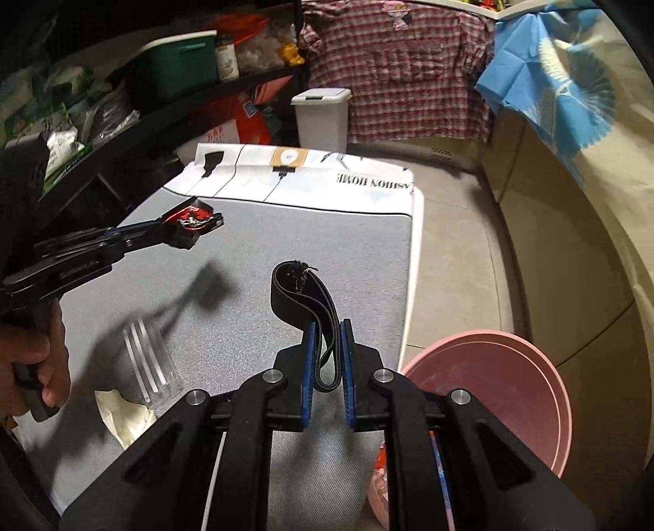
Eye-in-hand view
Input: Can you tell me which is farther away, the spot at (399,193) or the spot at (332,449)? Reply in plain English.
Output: From the camera's viewpoint, the farther of the spot at (399,193) and the spot at (332,449) is the spot at (399,193).
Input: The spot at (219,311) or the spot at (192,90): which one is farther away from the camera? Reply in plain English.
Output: Depth comparison of the spot at (219,311) and the spot at (192,90): the farther is the spot at (192,90).
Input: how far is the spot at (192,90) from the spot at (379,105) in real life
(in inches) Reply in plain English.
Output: The distance separating the spot at (379,105) and the spot at (192,90) is roughly 30.0 in.
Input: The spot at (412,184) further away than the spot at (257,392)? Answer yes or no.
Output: Yes.
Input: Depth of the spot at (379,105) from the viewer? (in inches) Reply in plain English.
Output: The spot at (379,105) is at a depth of 35.0 in.
